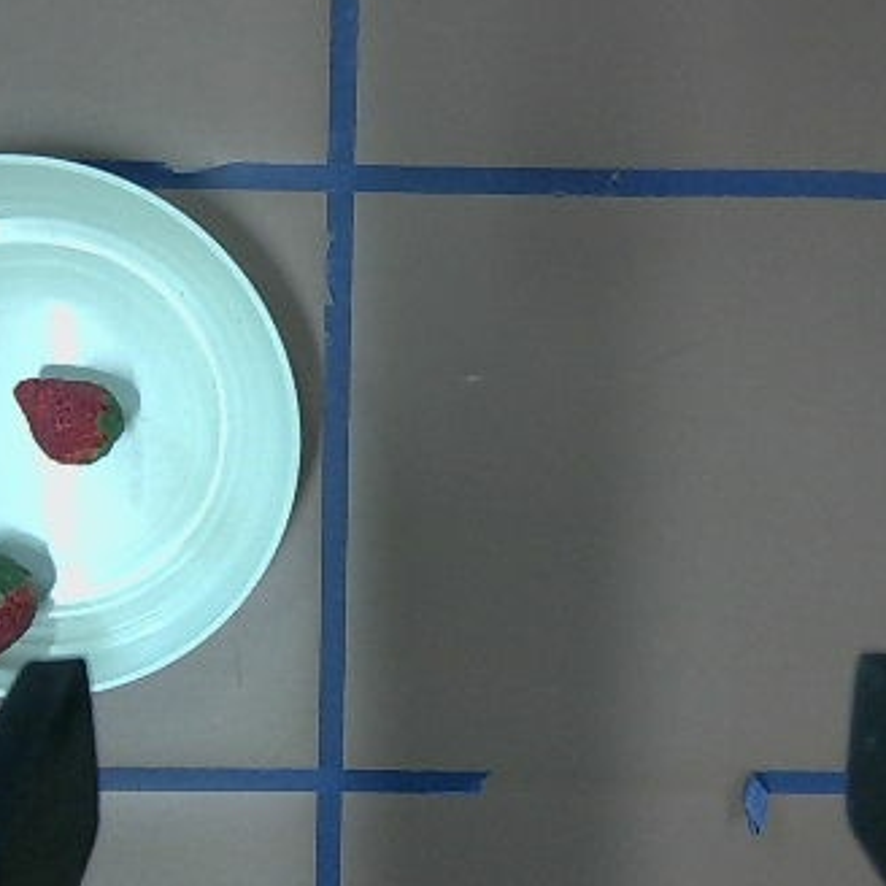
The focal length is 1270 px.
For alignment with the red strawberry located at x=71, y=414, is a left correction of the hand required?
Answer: Yes
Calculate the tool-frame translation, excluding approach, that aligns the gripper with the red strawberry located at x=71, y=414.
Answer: Left: 0.125 m, then down: 0.031 m
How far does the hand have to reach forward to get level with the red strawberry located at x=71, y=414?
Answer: Approximately 0.280 m
